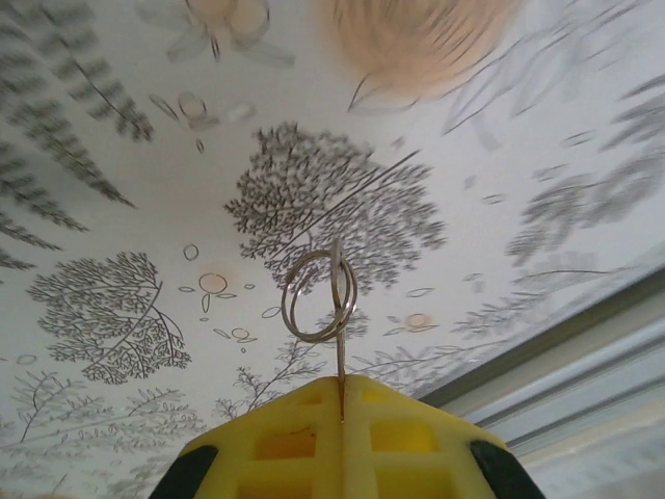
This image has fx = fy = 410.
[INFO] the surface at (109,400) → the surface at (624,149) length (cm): 21
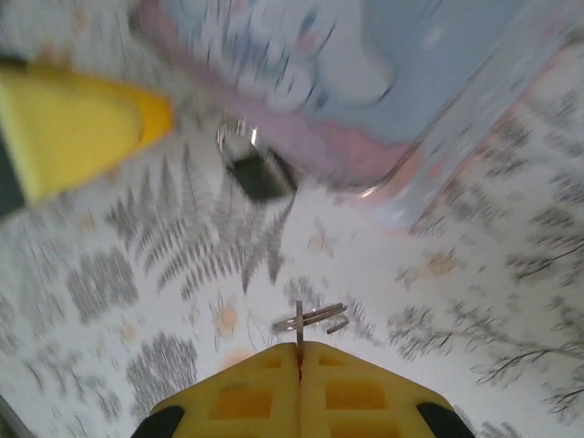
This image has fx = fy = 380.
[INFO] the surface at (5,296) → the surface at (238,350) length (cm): 24
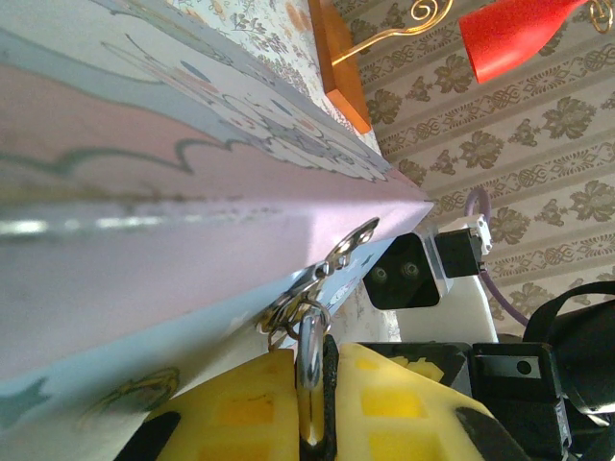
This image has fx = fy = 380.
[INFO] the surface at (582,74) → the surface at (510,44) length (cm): 24
